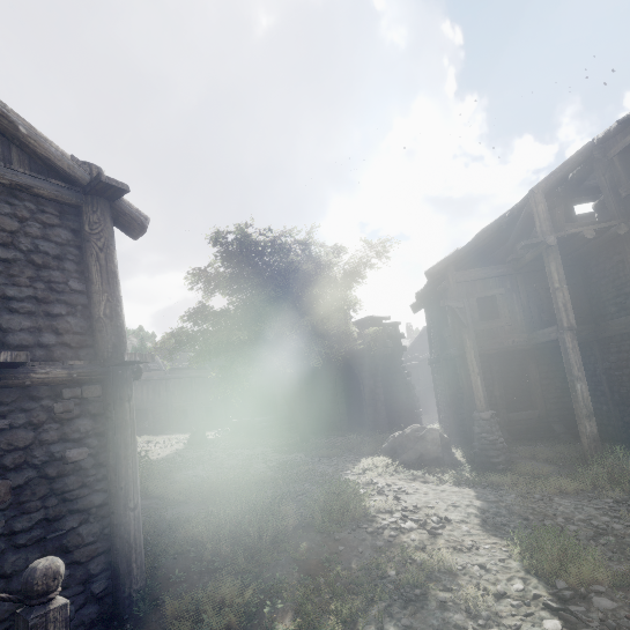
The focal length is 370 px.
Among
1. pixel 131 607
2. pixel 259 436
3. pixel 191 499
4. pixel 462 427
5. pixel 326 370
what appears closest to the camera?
pixel 131 607

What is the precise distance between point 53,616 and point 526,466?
36.8ft

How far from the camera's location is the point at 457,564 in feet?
18.4

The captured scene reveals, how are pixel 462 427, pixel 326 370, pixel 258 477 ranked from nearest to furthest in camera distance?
pixel 258 477 < pixel 462 427 < pixel 326 370

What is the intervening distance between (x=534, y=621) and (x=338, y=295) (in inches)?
643

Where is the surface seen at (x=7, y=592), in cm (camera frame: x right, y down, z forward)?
(-364, 329, 424)

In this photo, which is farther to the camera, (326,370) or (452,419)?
(326,370)

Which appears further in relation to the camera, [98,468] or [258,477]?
[258,477]

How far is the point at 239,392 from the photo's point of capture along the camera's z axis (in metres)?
42.9

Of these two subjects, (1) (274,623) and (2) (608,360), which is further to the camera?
(2) (608,360)

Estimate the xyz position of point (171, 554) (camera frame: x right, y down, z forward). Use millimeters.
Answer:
(-2507, 4195, 6317)

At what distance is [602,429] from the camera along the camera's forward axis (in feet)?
44.5

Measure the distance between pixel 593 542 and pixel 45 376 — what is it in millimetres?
8898

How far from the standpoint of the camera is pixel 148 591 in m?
5.43

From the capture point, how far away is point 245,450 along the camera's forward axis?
16.5 metres

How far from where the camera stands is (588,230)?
36.6ft

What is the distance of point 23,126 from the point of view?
5.58 metres

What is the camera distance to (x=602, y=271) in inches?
493

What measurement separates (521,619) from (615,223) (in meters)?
11.5

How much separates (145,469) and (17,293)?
8601 mm

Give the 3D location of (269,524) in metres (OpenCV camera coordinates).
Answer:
(-0.79, 3.66, 6.34)

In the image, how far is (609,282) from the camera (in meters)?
12.2

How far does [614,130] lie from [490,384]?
9.55 metres
